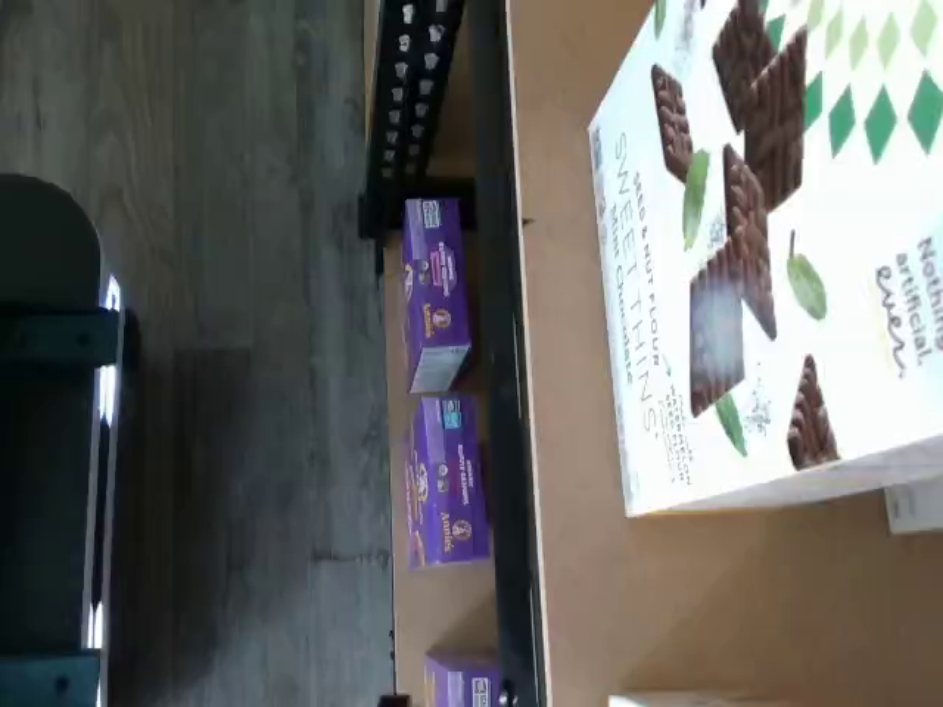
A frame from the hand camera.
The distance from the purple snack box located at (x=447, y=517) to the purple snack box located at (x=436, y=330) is 16.0 centimetres.
